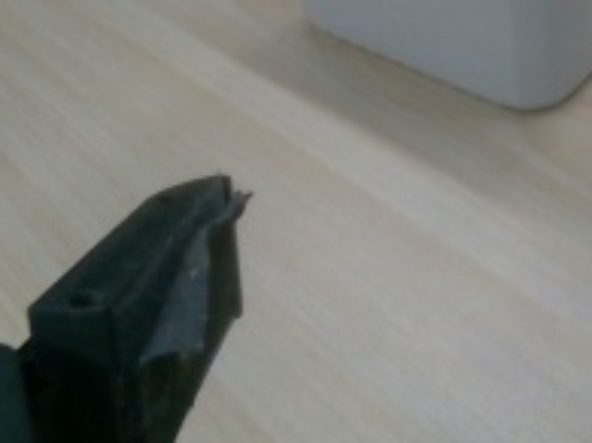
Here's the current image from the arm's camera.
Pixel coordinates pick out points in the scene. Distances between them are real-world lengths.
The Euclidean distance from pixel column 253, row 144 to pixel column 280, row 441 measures 12.5 centimetres.
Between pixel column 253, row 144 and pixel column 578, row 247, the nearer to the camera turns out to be pixel column 578, row 247.
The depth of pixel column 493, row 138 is 24.2 centimetres.
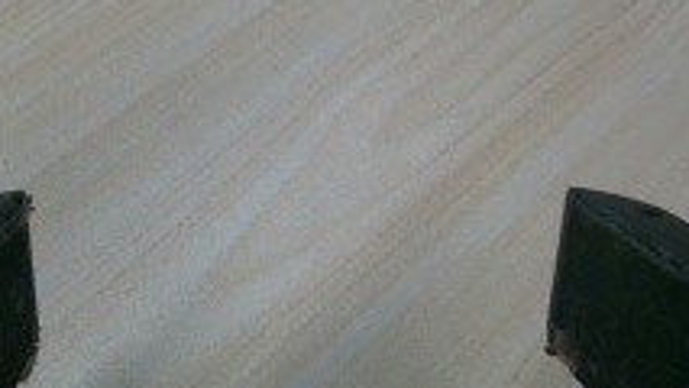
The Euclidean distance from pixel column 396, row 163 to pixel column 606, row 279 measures 6.7 centimetres.
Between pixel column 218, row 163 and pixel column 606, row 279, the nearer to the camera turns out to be pixel column 606, row 279.
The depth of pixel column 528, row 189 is 15.3 centimetres.
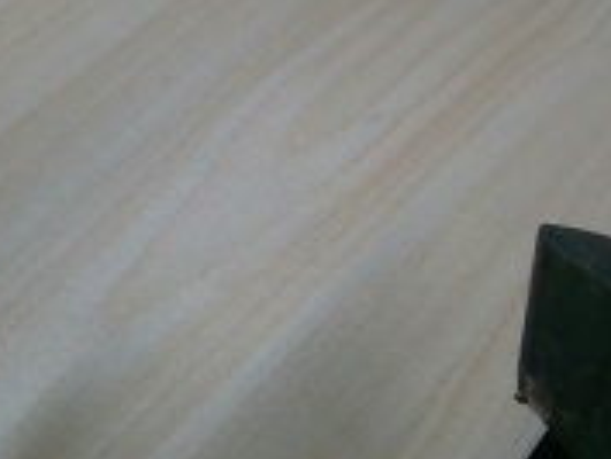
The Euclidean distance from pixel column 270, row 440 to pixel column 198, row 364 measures 1.7 centimetres.
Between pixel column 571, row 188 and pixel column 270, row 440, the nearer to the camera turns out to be pixel column 270, row 440.
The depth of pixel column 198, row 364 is 12.7 centimetres.
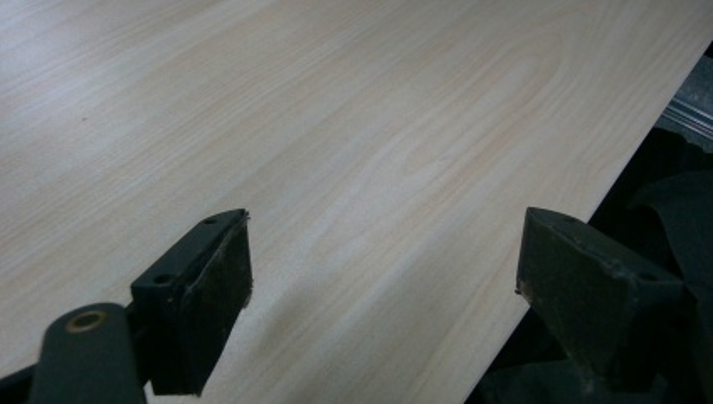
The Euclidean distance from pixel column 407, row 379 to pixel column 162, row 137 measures 13.5 centimetres.
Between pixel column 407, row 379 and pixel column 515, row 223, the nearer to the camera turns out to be pixel column 407, row 379.
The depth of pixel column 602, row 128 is 16.5 centimetres.
